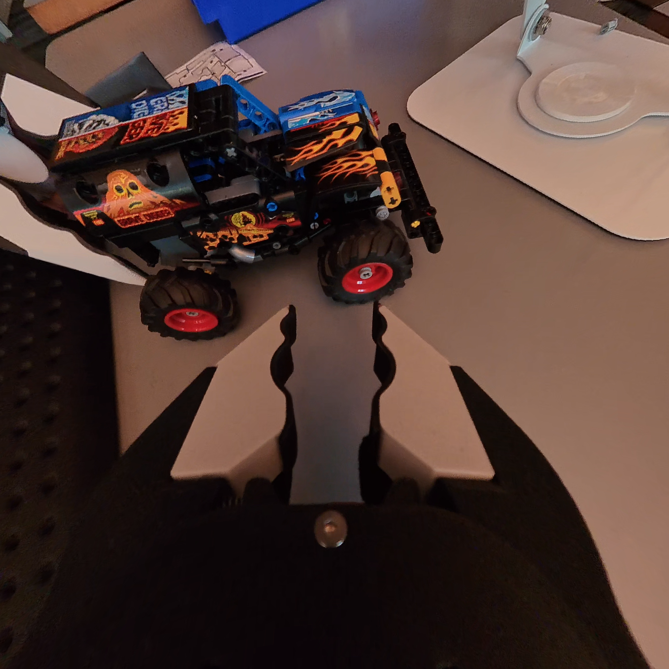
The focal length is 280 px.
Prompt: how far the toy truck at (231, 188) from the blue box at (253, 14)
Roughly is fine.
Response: about 37 centimetres

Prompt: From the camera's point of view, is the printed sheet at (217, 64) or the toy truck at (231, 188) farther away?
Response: the printed sheet

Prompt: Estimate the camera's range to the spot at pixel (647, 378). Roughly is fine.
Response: about 15 centimetres

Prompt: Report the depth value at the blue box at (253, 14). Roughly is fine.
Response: about 33 centimetres

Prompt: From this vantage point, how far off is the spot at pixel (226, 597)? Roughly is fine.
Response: about 4 centimetres

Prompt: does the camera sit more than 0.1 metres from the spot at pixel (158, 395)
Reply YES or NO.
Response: YES

